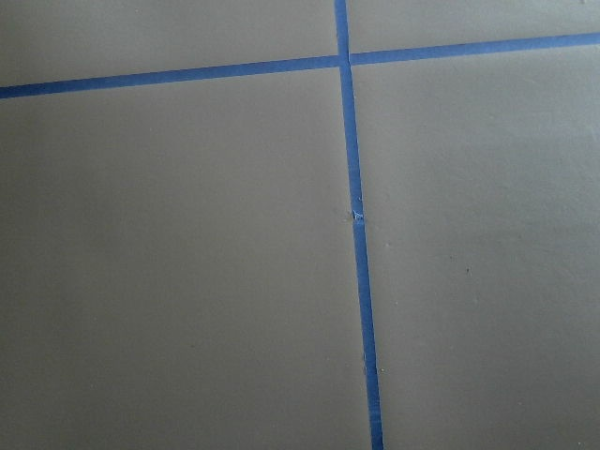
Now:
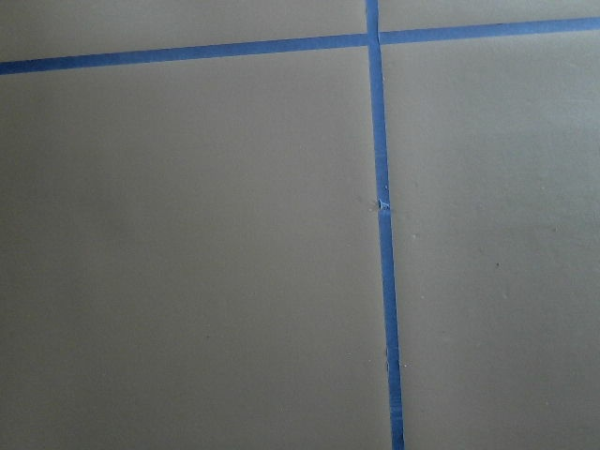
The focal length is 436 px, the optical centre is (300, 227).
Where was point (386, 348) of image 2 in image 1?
[363, 353]
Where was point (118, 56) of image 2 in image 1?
[106, 80]
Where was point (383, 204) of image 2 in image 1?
[357, 215]
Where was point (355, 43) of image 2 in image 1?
[327, 64]
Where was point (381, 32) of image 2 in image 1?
[351, 54]
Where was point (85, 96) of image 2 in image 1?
[75, 117]
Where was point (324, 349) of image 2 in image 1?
[304, 355]
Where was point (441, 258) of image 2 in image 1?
[413, 265]
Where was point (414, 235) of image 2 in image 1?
[388, 244]
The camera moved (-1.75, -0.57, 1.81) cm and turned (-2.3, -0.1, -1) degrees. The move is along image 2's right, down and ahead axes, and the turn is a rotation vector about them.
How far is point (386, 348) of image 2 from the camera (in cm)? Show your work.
Same point in image 1: (363, 353)
Lens distortion: small
Corrected for the turn = (363, 353) rotated by (2.3, 0.1, 1) degrees = (361, 335)
Shift in x = 361 - 386 = -25 px
Pixels from centre = 361 - 300 = 61 px
Depth = (focal length × move right - pixels from centre × move ahead) / shift = (436 × (-1.75) - 61 × 1.81) / (-25) = (-763 - 110.41) / (-25) = -873.41 / (-25) = 34.9 cm
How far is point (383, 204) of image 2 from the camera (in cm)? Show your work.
Same point in image 1: (357, 215)
Lens distortion: small
Corrected for the turn = (357, 215) rotated by (2.3, 0.1, 1) degrees = (358, 198)
Shift in x = 358 - 383 = -25 px
Pixels from centre = 358 - 300 = 58 px
Depth = (focal length × move right - pixels from centre × move ahead) / shift = (436 × (-1.75) - 58 × 1.81) / (-25) = (-763 - 104.98) / (-25) = -867.98 / (-25) = 34.7 cm
